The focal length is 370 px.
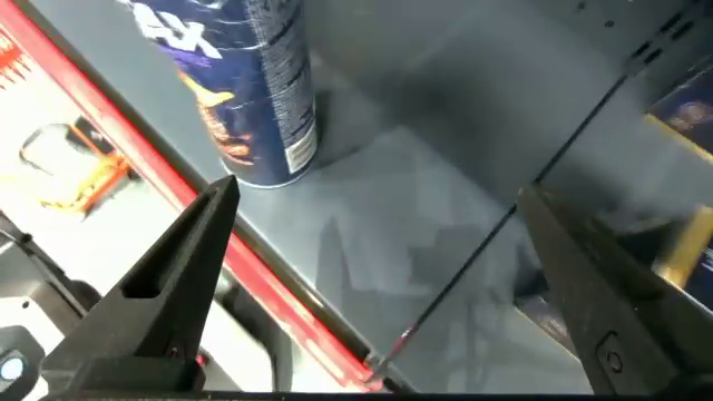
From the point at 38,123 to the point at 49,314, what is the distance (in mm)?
1380

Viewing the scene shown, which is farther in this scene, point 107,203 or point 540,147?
point 107,203

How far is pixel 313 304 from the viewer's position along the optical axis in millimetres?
218

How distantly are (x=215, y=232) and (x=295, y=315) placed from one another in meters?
0.138

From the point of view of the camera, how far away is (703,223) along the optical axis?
0.410 feet

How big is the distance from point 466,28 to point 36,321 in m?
0.457

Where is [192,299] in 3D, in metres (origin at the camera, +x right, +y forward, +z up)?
(-0.037, 0.083, -0.023)

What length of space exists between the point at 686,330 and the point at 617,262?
0.018 m

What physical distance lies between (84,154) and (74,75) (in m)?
1.298

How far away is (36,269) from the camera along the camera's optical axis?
1.170ft

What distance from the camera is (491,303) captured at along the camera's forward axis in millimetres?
219

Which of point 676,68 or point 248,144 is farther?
point 676,68

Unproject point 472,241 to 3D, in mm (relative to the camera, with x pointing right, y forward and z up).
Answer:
(76, 233, -27)

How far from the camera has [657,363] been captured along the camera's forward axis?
6.4 centimetres

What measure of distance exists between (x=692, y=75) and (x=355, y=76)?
0.226 metres

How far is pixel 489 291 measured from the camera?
222 millimetres

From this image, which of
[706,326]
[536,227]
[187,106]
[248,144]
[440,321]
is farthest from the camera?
[187,106]

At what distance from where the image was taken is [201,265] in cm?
8.7

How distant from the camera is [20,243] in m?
0.369

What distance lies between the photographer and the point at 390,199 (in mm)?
240

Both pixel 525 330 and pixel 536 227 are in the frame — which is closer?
pixel 536 227

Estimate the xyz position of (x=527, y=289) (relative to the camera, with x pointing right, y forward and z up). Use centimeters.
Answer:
(10.7, 22.3, -5.5)

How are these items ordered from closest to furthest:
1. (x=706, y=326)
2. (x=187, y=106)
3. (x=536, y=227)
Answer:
(x=706, y=326)
(x=536, y=227)
(x=187, y=106)
